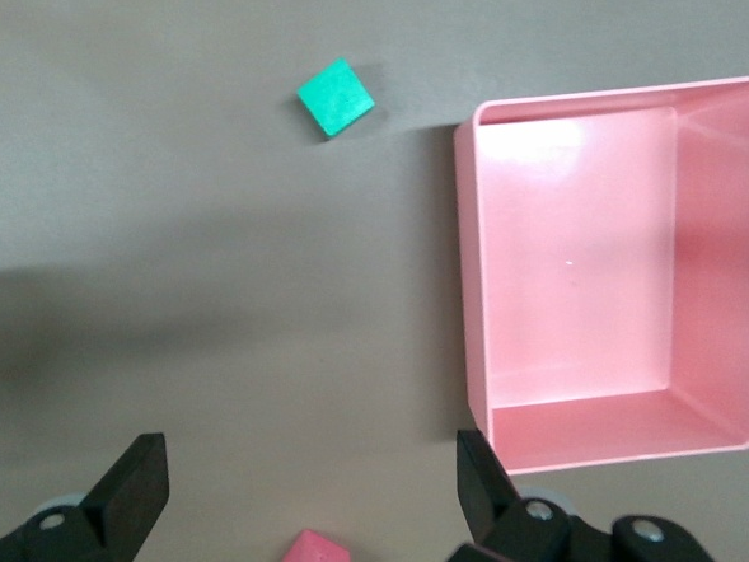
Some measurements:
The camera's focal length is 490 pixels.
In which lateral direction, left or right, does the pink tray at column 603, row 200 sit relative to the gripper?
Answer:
right
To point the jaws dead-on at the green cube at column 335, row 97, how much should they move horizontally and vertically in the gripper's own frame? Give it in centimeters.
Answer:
0.5 right / 16.7 up
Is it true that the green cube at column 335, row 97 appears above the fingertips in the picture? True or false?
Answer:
true
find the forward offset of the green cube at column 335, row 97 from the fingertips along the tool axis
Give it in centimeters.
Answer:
27.6
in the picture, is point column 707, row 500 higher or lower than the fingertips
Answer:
lower
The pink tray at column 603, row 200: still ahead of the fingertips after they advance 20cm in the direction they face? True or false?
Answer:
true
